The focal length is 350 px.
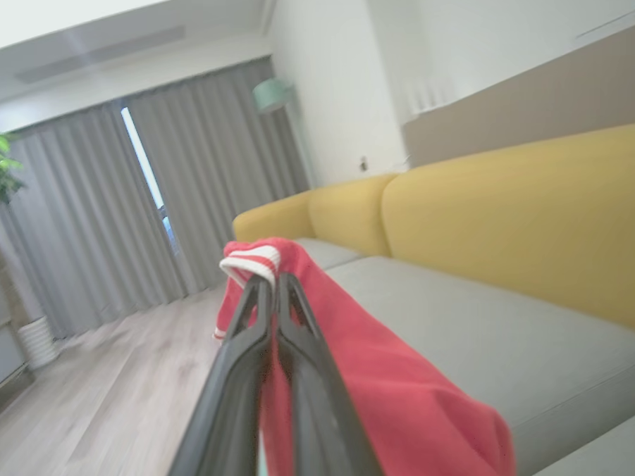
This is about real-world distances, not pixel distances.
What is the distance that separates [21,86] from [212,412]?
13.209ft

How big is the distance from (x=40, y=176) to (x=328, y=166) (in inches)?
108.21

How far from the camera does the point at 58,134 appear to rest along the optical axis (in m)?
3.020

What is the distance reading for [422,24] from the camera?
182.8cm

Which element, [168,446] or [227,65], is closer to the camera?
[168,446]

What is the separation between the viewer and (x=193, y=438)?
0.174 feet

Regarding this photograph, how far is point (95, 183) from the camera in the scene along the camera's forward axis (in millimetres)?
3143

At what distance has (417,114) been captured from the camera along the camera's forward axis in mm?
1852

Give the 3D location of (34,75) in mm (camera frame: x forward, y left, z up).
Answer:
(2708, 2462, 1439)

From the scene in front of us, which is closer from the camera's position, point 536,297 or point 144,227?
point 536,297

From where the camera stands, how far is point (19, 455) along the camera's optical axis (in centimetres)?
130.3

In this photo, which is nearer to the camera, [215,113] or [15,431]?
[15,431]

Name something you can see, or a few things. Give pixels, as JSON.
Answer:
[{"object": "garment", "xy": [383, 381]}]

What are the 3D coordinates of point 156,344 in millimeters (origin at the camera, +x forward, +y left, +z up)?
(2242, 1116, -745)

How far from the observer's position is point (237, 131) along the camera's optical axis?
351.0 centimetres

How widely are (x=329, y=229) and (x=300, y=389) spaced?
231.3 cm

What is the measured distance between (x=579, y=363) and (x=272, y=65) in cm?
368.4

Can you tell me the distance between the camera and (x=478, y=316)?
825 millimetres
